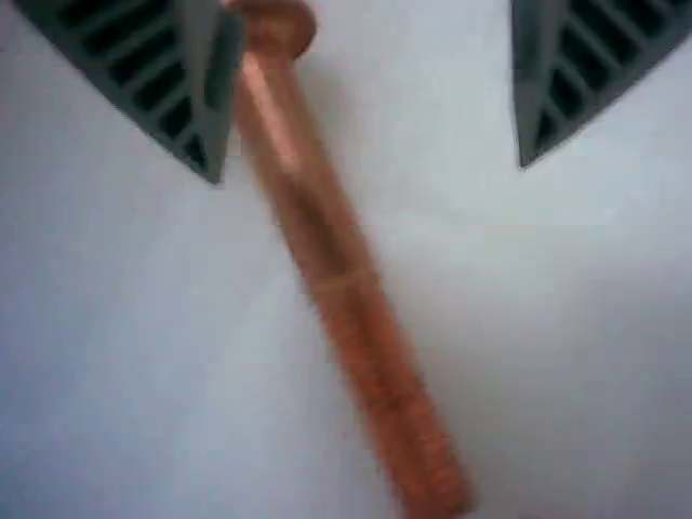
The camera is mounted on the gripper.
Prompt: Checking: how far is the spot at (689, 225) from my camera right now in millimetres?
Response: 138 mm

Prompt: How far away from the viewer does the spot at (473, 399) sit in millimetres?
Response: 155 mm

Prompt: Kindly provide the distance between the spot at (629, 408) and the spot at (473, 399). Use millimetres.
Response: 50 mm

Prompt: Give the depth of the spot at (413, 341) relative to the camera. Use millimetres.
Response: 149 mm

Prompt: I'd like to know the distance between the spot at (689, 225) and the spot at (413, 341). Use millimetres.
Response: 84 mm

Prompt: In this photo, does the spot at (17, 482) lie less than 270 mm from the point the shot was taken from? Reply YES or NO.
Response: YES

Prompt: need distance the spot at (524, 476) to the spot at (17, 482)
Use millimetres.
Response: 166 mm

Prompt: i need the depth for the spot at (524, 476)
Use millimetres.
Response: 163 mm

